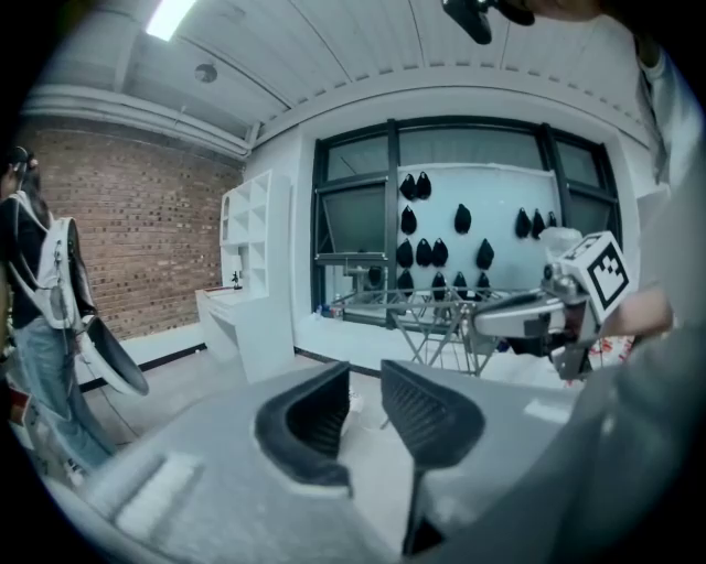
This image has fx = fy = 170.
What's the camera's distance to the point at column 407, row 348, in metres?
1.27 metres.
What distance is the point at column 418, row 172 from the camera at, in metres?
1.41 metres.
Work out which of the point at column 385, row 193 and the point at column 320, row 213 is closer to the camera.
The point at column 385, row 193.
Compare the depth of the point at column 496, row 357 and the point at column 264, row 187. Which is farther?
The point at column 264, row 187.
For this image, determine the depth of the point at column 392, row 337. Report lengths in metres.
1.45 metres.
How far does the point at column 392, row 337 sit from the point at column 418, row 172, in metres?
1.59 metres.
